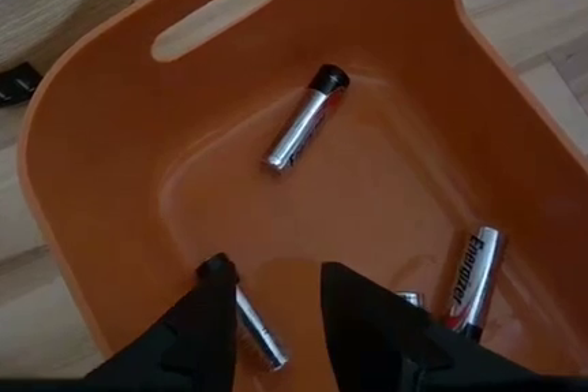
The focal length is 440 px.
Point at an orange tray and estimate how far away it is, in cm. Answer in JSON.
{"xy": [439, 156], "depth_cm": 17.9}
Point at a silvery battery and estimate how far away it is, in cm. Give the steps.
Pixel: (325, 92)
Endpoints: (276, 171), (338, 68)
Apparent size = sqrt((338 - 276)^2 + (171 - 68)^2) = 120 px
Actual size ≈ 4.9 cm
Depth = focal length * actual size / apparent size = 440 * 4.9 / 120 = 18.0 cm
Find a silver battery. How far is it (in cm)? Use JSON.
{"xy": [484, 246], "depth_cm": 16.0}
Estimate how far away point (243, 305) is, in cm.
16.9
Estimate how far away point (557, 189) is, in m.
0.138
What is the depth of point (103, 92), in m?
0.135
